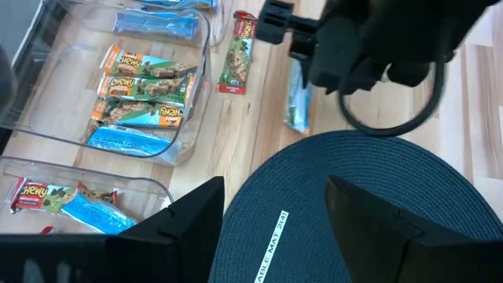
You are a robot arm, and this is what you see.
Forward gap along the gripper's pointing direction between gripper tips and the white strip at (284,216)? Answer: 0.173 metres.
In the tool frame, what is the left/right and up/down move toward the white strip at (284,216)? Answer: Right 0.028 metres / down 0.139 metres.
